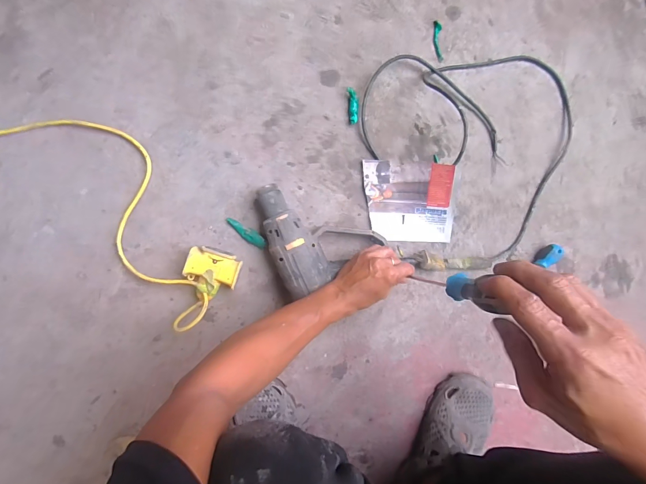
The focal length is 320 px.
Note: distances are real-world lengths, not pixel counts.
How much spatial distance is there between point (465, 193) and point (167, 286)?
21.77 inches

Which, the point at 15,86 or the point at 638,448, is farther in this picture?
the point at 15,86

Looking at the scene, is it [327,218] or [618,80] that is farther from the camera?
[618,80]

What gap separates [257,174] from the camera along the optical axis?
1.790 feet

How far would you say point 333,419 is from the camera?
1.889ft

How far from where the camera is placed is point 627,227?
2.102ft

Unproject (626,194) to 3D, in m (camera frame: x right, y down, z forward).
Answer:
(0.599, -0.094, 0.634)

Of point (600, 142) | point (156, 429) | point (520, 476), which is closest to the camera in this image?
point (156, 429)

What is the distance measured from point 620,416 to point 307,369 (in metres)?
0.440

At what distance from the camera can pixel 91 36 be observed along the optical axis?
1.673ft

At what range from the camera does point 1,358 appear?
0.505m

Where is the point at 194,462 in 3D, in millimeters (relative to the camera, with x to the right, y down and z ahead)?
(-91, 155, 226)

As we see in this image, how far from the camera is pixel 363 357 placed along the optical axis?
57.8 cm

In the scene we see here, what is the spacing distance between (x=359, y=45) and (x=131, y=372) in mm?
672

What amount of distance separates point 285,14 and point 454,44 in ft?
1.001

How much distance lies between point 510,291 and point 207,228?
45.5 cm

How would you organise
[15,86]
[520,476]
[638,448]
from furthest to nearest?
[15,86] > [520,476] > [638,448]

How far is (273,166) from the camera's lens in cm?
55.0

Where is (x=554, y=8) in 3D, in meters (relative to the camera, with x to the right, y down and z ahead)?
(0.438, -0.441, 0.608)

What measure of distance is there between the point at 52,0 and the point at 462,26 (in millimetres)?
682

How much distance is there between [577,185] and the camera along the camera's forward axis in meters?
0.616

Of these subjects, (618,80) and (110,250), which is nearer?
(110,250)

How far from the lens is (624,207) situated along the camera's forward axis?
2.096 feet
